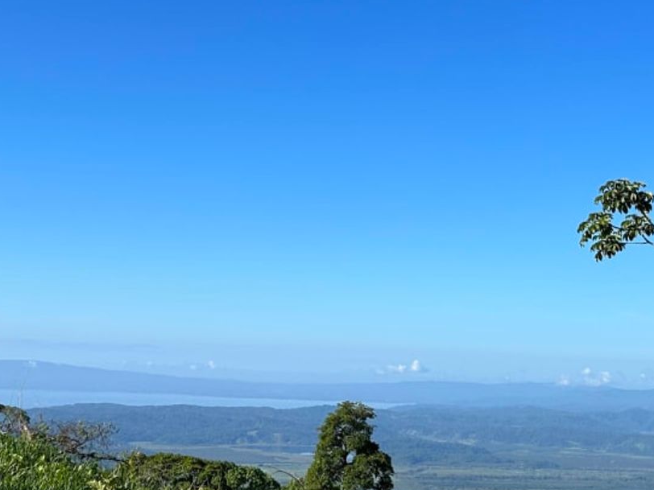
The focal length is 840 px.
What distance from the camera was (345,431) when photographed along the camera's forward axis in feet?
130

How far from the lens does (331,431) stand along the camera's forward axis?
3959 cm

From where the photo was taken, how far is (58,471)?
27.5 ft

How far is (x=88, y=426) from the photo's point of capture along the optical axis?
32.6 meters

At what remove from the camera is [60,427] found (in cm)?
2938

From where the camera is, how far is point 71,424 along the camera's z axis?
3189cm

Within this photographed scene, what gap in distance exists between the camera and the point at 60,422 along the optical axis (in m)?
31.2

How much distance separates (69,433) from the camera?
101 ft
